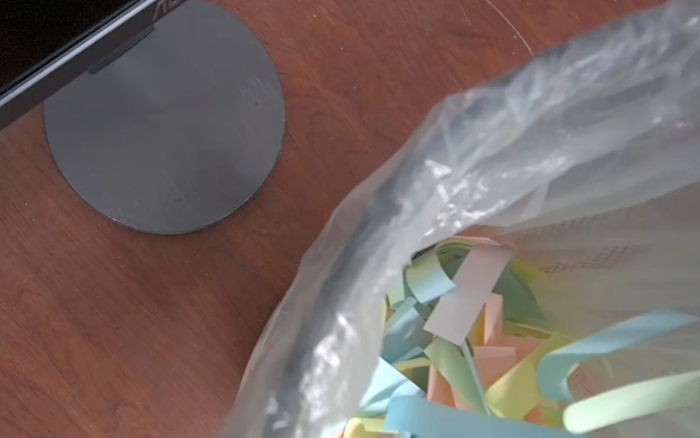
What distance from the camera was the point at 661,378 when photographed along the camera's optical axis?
0.656ft

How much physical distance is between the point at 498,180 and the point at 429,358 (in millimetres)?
118

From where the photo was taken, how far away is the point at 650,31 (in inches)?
3.73

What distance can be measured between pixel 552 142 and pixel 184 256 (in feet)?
0.867

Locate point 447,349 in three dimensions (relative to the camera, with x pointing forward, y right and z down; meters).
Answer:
(0.205, 0.046, 0.061)

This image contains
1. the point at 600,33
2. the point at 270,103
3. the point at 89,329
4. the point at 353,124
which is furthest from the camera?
the point at 353,124

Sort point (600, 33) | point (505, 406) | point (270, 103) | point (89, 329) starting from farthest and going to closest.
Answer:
point (270, 103)
point (89, 329)
point (505, 406)
point (600, 33)

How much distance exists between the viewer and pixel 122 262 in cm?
28.2

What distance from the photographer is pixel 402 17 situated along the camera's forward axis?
15.38 inches

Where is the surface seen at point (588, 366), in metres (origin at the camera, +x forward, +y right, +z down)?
(0.208, 0.108, 0.065)

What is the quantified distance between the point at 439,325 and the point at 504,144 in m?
0.136

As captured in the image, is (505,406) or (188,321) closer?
(505,406)

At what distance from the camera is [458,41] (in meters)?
0.404

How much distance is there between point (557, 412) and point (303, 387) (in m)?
0.179

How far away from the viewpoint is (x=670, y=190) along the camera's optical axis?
0.483 ft

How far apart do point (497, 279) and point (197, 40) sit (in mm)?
283

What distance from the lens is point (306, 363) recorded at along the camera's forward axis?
66 millimetres

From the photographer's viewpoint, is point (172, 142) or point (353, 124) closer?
point (172, 142)

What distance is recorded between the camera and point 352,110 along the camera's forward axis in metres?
0.362

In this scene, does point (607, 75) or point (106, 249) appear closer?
point (607, 75)

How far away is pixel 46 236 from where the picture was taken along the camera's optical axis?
266 mm

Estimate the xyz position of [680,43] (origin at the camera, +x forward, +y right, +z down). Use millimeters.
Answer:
(98, 65, -33)

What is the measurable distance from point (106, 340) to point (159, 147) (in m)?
0.149
